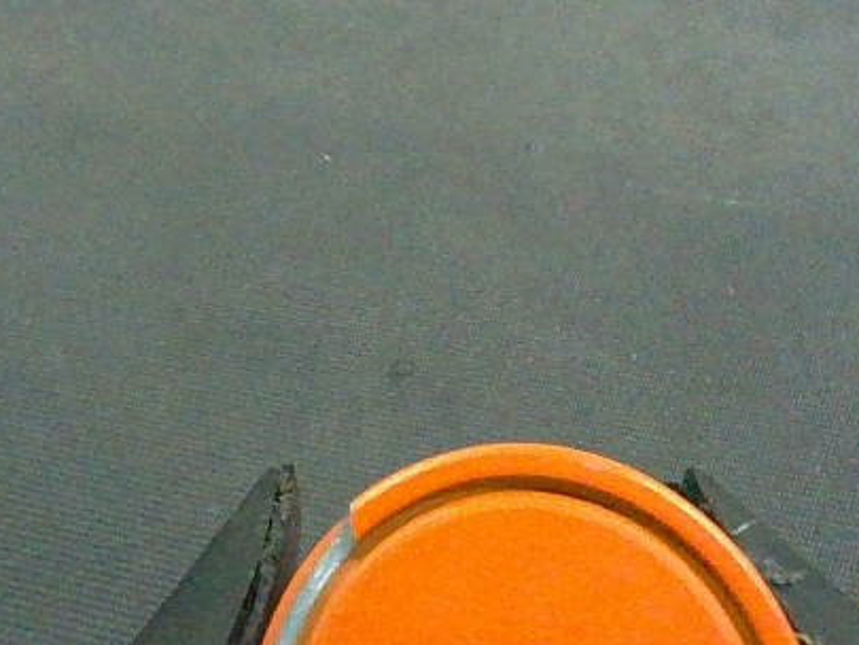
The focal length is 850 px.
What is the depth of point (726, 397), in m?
0.293
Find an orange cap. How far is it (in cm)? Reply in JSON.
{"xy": [512, 603], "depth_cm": 6.8}
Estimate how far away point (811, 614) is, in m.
0.070
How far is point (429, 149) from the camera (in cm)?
37.7
